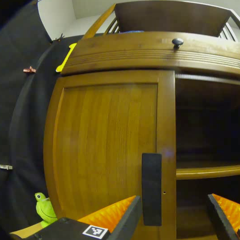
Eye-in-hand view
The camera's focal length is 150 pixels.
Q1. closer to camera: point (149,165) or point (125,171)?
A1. point (149,165)

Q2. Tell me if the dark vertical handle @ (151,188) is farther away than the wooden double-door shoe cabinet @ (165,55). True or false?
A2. false

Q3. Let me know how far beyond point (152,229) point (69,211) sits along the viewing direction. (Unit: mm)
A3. ~47 millimeters

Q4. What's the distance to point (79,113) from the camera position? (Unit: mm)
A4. ~290 millimeters

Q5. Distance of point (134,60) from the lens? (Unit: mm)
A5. ~288 millimeters

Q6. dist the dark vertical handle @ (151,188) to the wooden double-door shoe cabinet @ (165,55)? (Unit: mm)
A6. ~296 millimeters

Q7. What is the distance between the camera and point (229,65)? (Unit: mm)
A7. ~229 millimeters

